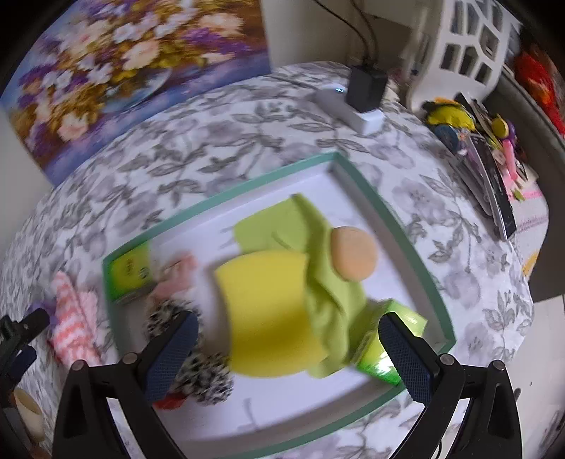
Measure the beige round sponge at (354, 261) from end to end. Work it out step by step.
True size ≈ 4.7 cm
Edges: (354, 227), (354, 281)
Size in the image = 281 − 227 = 54 px
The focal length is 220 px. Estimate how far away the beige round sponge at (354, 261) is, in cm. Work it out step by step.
Distance from the camera = focal length × true size ÷ size in the image = 220 × 4.7 ÷ 54 = 19.1 cm
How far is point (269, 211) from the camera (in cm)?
22.2
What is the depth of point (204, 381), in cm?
13.4
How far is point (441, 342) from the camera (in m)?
0.155
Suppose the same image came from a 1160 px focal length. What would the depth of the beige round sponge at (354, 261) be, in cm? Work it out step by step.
Distance from the camera = focal length × true size ÷ size in the image = 1160 × 4.7 ÷ 54 = 101.0 cm
